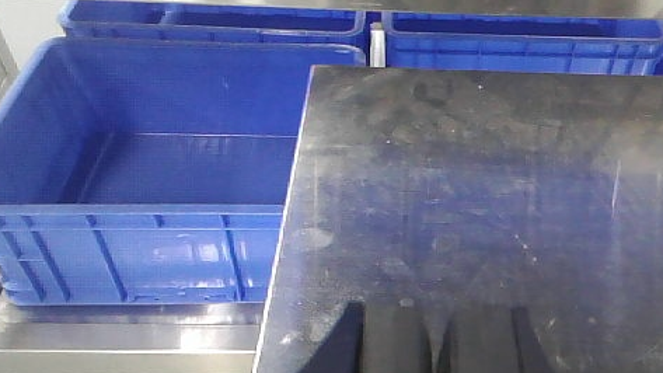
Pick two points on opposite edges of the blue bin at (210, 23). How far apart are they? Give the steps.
Actual span ≈ 47.6 cm
Opposite edges: (59, 17), (367, 30)
Span in pixels = sqrt((367 - 59)^2 + (30 - 17)^2) = 308 px
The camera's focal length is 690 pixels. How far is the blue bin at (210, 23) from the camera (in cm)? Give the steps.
Depth = focal length * actual span / span in pixels = 690 * 47.6 / 308 = 106.6 cm
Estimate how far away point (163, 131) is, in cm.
107.4
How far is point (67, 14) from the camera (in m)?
1.058
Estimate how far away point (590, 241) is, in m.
0.385
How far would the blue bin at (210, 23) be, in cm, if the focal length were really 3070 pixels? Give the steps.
Depth = focal length * actual span / span in pixels = 3070 * 47.6 / 308 = 474.5 cm
